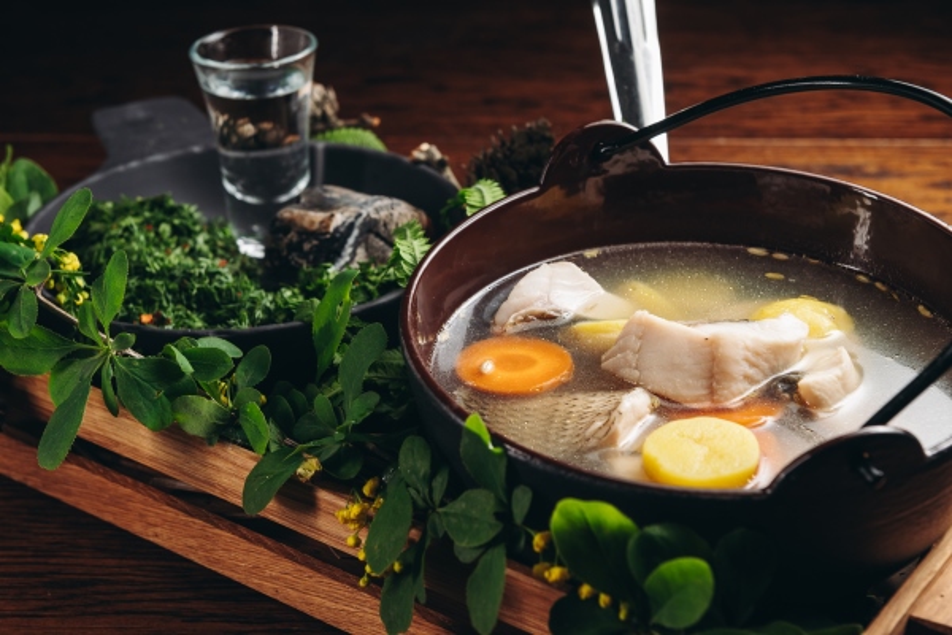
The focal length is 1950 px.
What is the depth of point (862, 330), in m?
0.617
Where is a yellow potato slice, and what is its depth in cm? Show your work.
Location: (702, 453)
Edges: (641, 453), (759, 454)
Apparent span = √((759 − 641)² + (454 − 453)²) = 118 px
True span ≈ 3.3 cm
Distance from the camera = focal length × true span ÷ apparent span = 1950 × 3.3 ÷ 118 = 54.5 cm
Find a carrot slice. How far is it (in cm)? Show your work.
Location: (514, 365)
Edges: (456, 365), (573, 365)
Apparent span = 573 − 456 = 117 px
True span ≈ 3.6 cm
Distance from the camera = focal length × true span ÷ apparent span = 1950 × 3.6 ÷ 117 = 60.0 cm
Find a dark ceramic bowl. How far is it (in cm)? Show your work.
Location: (195, 181)
Edges: (103, 165), (399, 292)
Apparent span = √((399 − 103)² + (292 − 165)²) = 322 px
True span ≈ 13.2 cm
Distance from the camera = focal length × true span ÷ apparent span = 1950 × 13.2 ÷ 322 = 79.9 cm
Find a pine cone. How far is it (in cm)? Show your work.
Location: (514, 157)
Edges: (468, 184), (551, 135)
Apparent span = √((551 − 468)² + (184 − 135)²) = 96 px
True span ≈ 3.7 cm
Distance from the camera = focal length × true span ÷ apparent span = 1950 × 3.7 ÷ 96 = 75.2 cm
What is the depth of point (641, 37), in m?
0.674
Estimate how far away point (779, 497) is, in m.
0.504
